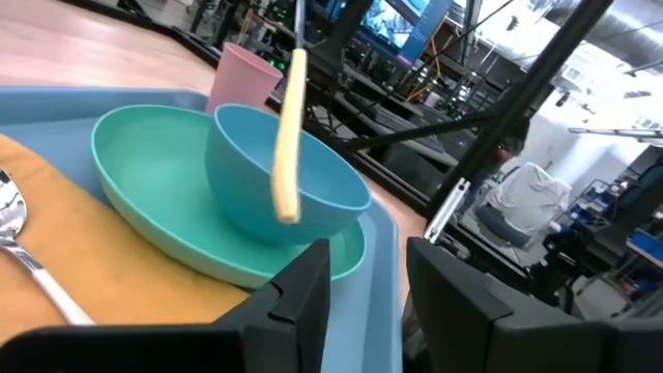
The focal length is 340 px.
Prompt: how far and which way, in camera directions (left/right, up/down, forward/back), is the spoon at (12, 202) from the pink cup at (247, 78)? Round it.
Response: left: 6 centimeters, down: 14 centimeters, back: 22 centimeters

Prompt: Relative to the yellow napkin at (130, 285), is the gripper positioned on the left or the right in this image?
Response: right

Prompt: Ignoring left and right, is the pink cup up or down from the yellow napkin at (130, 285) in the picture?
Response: up

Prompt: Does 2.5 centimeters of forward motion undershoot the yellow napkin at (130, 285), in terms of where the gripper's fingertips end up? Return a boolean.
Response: true

